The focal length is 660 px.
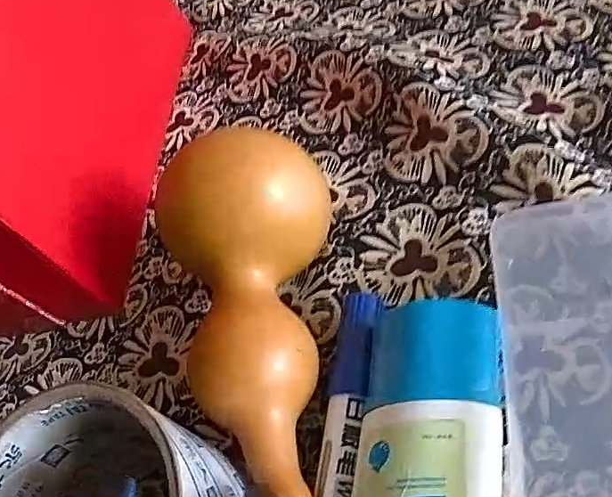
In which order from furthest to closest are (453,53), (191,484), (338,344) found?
(453,53)
(338,344)
(191,484)

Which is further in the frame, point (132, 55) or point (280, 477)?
point (132, 55)

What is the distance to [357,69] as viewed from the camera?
27.7 centimetres

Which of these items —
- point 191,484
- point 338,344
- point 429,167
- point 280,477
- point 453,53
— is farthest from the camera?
point 453,53

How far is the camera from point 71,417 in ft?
0.535

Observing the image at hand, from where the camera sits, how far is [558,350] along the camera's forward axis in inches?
7.04

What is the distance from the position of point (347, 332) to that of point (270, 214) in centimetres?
4.4

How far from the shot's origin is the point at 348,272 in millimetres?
231

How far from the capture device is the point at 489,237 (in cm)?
21.7

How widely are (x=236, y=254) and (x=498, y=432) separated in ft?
0.318

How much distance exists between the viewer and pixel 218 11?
0.371m

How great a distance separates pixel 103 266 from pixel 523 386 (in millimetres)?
171

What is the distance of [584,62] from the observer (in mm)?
242

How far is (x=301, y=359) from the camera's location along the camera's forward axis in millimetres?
193

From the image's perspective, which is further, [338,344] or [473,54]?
[473,54]

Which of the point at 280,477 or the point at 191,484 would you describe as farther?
the point at 280,477

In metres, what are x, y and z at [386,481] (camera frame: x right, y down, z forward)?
(0.022, 0.059, 0.163)

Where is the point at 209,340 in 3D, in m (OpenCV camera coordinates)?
(-0.029, 0.028, 0.200)

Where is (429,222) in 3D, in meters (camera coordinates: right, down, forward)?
(0.043, -0.010, 0.231)

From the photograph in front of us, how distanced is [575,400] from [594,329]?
0.066 ft

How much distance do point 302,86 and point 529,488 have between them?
0.656ft

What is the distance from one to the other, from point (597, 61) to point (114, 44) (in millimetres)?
215

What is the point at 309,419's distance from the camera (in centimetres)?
20.7
